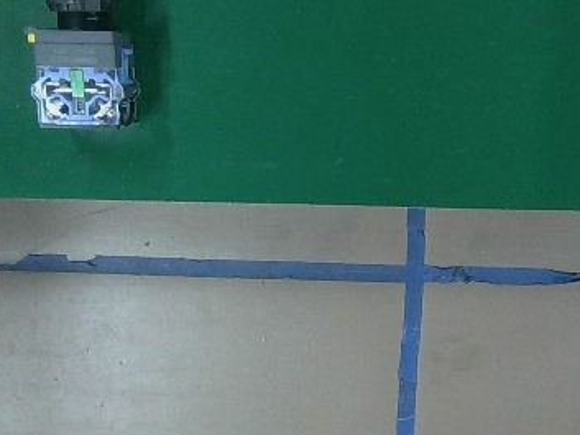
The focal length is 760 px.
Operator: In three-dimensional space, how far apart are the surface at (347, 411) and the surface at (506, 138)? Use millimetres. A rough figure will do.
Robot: 189
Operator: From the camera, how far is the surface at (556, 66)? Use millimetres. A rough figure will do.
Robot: 326
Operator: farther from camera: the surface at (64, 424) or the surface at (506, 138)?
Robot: surface at (64, 424)
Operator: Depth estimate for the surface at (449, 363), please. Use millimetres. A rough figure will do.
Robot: 425
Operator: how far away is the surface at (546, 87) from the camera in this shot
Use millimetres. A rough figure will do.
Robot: 328
